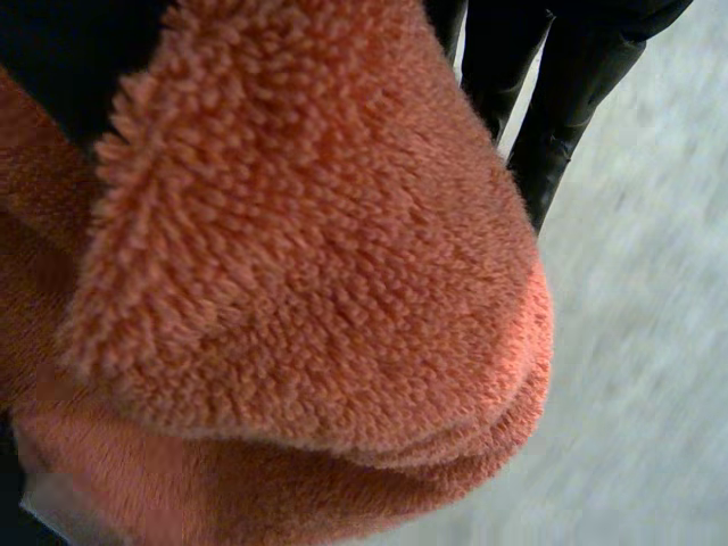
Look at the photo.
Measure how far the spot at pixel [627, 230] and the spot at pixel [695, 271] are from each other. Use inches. 3.5
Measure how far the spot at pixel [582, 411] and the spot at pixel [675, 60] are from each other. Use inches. 19.9
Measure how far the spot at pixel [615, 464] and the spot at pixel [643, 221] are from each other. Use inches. 11.1
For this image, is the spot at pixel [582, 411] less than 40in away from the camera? Yep.
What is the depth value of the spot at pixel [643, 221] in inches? 21.2
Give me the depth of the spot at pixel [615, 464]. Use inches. 17.8
